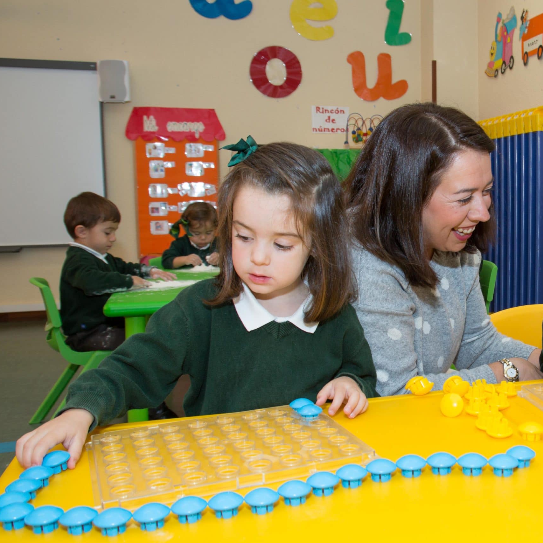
depth from camera for the green school sweater at (x=223, y=360)
Measure in metres. Return JSON.
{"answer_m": 1.12}

Which object, the smiling woman teacher at (x=426, y=252) or the train carriage cutout at (x=532, y=36), has more distance to the camera? Return JSON.
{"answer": "train carriage cutout"}

Say the depth of the letter o cutout at (x=262, y=72). Measure in metres. Return JSON.
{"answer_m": 3.80}

distance camera the spot at pixel (x=399, y=218)
Measure in metres. Return JSON.
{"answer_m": 1.23}

Compute the depth of the spot at pixel (x=126, y=114) in camera coordinates. Measure in metres. Return JSON.
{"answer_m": 3.68}

hey which is further back, the spot at pixel (x=265, y=182) or the spot at pixel (x=433, y=299)
Return JSON.
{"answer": "spot at pixel (x=433, y=299)"}

